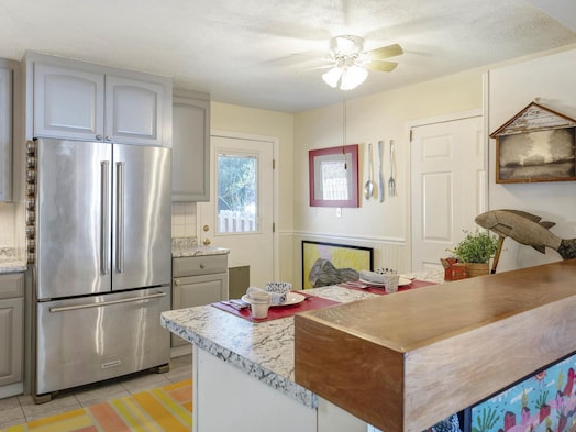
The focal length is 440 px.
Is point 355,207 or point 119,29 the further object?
point 355,207

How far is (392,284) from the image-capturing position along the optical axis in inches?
76.6

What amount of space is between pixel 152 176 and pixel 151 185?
2.6 inches

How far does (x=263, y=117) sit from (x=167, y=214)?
1.84 metres

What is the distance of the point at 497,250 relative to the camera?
213 cm

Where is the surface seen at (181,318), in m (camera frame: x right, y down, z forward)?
(-0.39, 0.38, 1.63)

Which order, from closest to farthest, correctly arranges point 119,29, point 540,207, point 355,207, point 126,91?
point 540,207 < point 119,29 < point 126,91 < point 355,207

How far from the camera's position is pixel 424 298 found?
0.96 meters

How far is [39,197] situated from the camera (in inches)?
113

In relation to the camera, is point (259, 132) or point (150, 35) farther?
point (259, 132)

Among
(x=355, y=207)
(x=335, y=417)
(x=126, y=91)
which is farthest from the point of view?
(x=355, y=207)

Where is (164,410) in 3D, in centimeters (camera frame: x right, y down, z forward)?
(-78, 123, 277)

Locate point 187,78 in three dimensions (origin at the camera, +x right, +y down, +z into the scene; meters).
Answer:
(-0.81, -1.11, 3.56)

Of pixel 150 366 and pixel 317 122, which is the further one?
pixel 317 122

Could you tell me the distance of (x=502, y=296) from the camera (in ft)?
3.17

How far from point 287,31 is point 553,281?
2028 millimetres

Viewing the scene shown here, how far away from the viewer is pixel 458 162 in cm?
338

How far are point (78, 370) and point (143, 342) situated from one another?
455 millimetres

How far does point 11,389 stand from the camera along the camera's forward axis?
3003 millimetres

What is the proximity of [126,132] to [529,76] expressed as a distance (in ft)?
8.68

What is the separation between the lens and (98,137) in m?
3.14

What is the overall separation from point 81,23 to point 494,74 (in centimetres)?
228

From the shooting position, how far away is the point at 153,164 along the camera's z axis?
3.30 m
